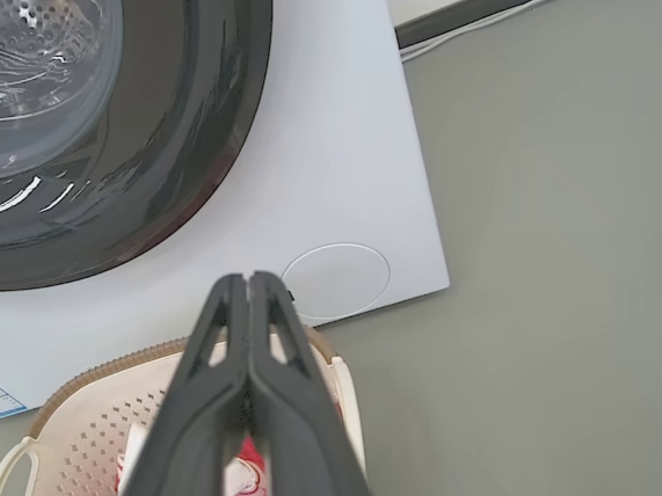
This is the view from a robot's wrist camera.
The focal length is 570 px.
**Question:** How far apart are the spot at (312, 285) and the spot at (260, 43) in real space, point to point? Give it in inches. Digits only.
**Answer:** 11.2

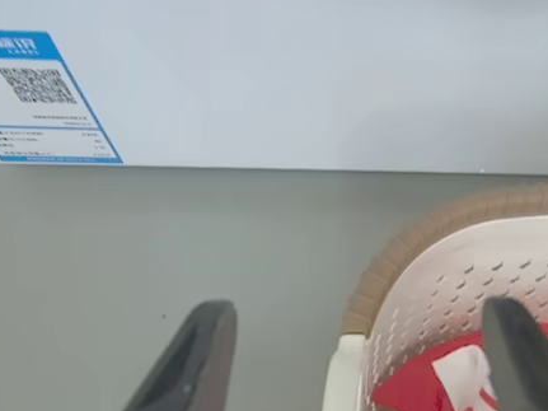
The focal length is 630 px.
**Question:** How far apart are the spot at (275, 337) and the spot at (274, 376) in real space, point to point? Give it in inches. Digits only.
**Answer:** 0.8

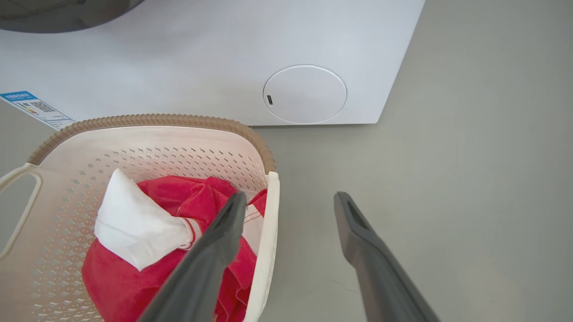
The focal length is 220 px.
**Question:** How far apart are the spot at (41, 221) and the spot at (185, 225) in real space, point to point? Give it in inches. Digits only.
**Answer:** 6.8

